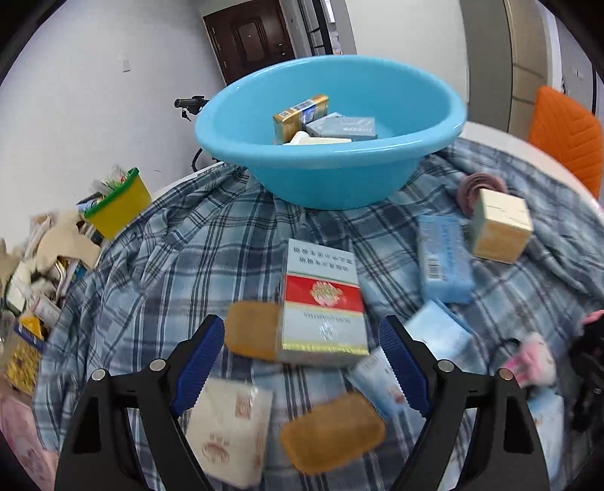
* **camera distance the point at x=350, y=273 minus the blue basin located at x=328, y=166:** 3.1 centimeters
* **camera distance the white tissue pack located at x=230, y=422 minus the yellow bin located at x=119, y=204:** -20.7 centimeters
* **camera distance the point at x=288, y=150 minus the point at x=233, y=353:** -2.5 centimeters
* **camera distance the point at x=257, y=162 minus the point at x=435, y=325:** 2.0 centimeters
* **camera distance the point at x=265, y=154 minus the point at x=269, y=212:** -13.0 centimeters
